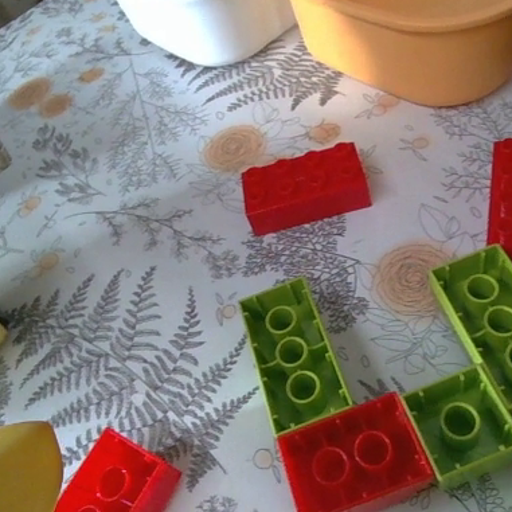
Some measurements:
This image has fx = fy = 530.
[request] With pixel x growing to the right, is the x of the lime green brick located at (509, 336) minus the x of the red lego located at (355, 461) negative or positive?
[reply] positive
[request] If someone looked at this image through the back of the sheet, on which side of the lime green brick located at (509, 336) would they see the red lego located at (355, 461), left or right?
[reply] right
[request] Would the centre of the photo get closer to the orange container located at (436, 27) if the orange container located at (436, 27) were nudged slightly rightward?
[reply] no
